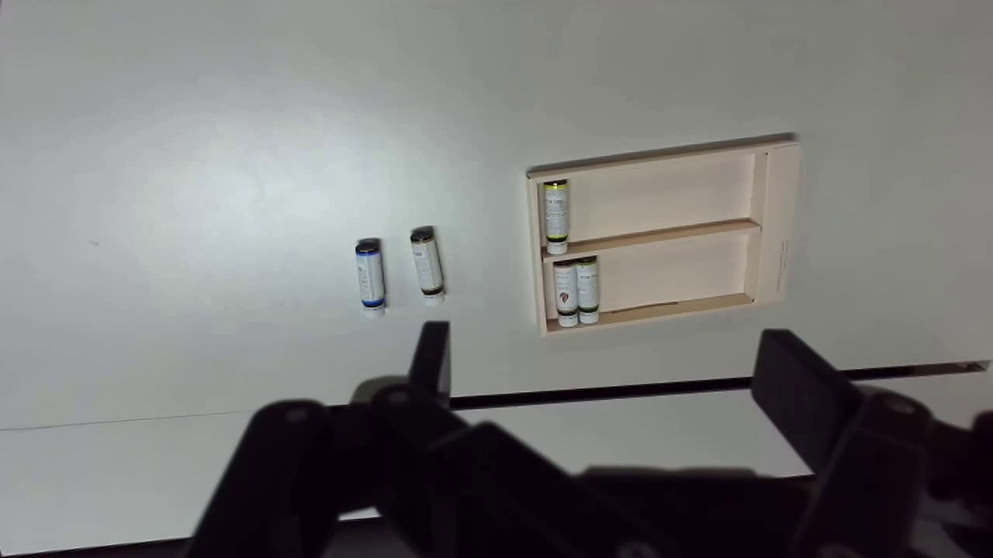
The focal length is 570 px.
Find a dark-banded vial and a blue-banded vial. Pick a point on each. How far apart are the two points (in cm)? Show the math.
Dark-banded vial: pixel (427, 263), depth ~ 58.3 cm
Blue-banded vial: pixel (371, 275), depth ~ 57.9 cm
Gap across the image ~ 5.8 cm
Depth gap = 58.3 - 57.9 = 0.4 cm
Total distance = sqrt(gap across the image**2 + depth gap**2) = sqrt(5.8**2 + 0.4**2) = 5.8 cm
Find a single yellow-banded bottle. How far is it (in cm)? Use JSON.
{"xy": [558, 211], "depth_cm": 58.5}
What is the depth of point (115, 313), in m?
0.572
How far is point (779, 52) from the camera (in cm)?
57.2
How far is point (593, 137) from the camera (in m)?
0.580
